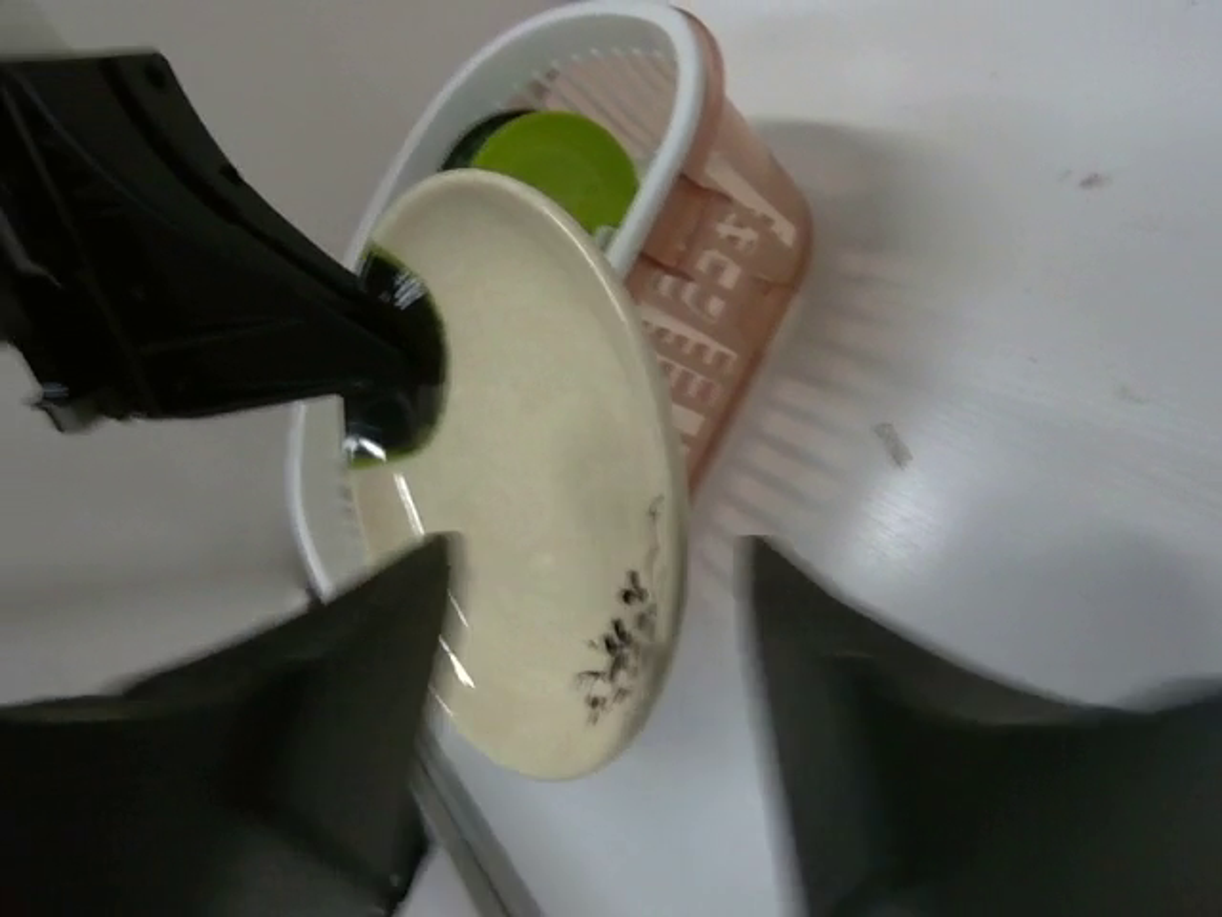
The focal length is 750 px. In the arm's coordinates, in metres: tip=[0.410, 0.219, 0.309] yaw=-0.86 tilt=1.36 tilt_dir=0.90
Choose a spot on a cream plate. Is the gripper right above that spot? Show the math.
Cream plate: at (548, 463)
Spot straight below the gripper: (631, 559)
Gap right in the image ≈ -0.026 m
Gap up in the image ≈ 0.029 m
Image right, in the arm's axes = (cos(yaw), sin(yaw)) = (cos(-0.86), sin(-0.86)) = (0.652, -0.758)
Image up, in the arm's axes = (-sin(yaw), cos(yaw)) = (0.758, 0.652)
Move = gap right × image right + gap up × image up = -0.026 × (0.652, -0.758) + 0.029 × (0.758, 0.652) = (0.005, 0.039) m
Target = tip + move = (0.410, 0.219) + (0.005, 0.039) = (0.415, 0.258) m
Distance to move = √(0.005² + 0.039²) = 0.039 m
Lined up (within 0.02 m)? 0.039 ≥ 0.02, so no
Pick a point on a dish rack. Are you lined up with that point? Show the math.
Dish rack: at (711, 247)
Spot straight below the gripper: (631, 559)
Gap right in the image ≈ -0.087 m, after correcting for the viewing angle (in raw pixels, the point is right of the landing spot)
Gap up in the image ≈ 0.227 m
Image right, in the arm's axes = (cos(yaw), sin(yaw)) = (cos(-0.86), sin(-0.86)) = (0.652, -0.758)
Image up, in the arm's axes = (-sin(yaw), cos(yaw)) = (0.758, 0.652)
Move = gap right × image right + gap up × image up = -0.087 × (0.652, -0.758) + 0.227 × (0.758, 0.652) = (0.115, 0.214) m
Target = tip + move = (0.410, 0.219) + (0.115, 0.214) = (0.525, 0.433) m
Distance to move = √(0.115² + 0.214²) = 0.243 m
Lined up (within 0.02 m)? 0.243 ≥ 0.02, so no
